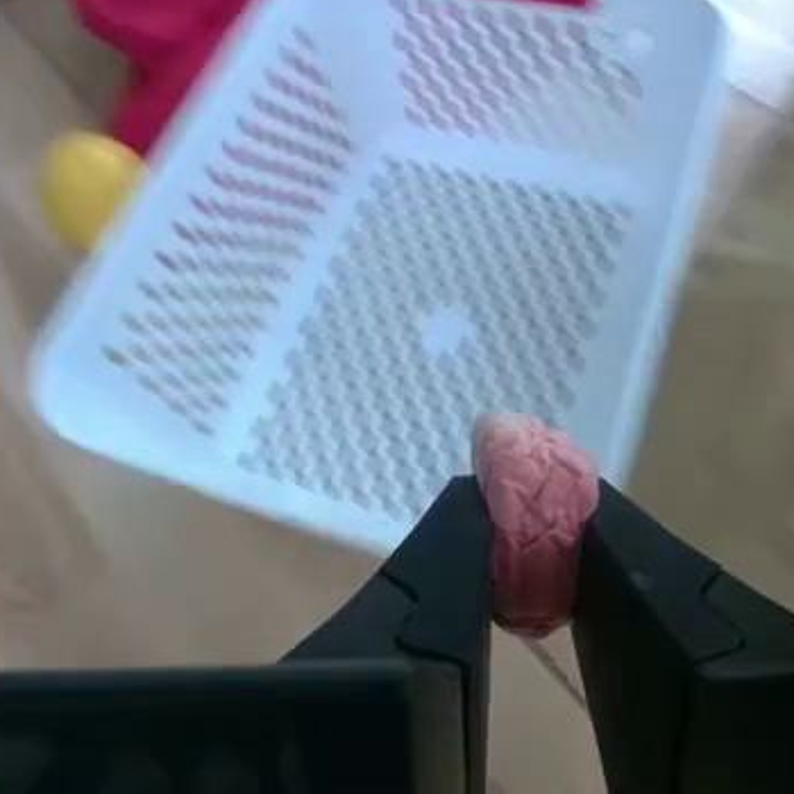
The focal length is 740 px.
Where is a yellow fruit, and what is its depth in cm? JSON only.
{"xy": [91, 173], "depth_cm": 28.1}
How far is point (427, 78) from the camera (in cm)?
28.9
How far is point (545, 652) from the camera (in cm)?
22.7
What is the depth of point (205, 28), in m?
0.320
